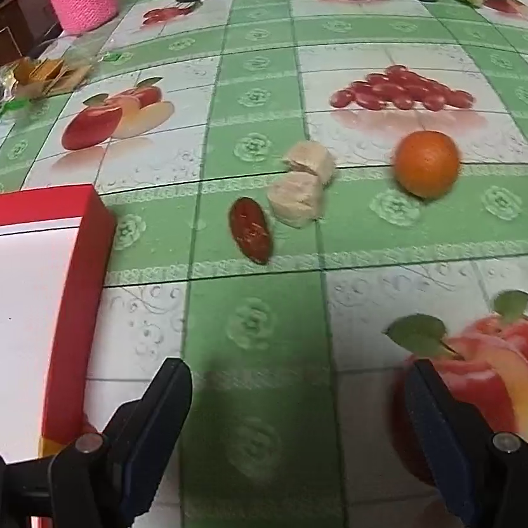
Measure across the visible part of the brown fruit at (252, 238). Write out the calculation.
True size ~ 3.1 cm
Edges: (240, 198), (260, 264)
Apparent size = sqrt((260 - 240)**2 + (264 - 198)**2) = 69 px
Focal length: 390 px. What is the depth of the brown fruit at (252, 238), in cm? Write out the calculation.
Distance from the camera = focal length * true size / apparent size = 390 * 3.1 / 69 = 17.5 cm
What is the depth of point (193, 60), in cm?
27.3
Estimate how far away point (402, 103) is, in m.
0.223
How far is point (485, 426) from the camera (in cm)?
7.9
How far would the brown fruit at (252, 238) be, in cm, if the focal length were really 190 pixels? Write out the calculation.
Distance from the camera = focal length * true size / apparent size = 190 * 3.1 / 69 = 8.5 cm
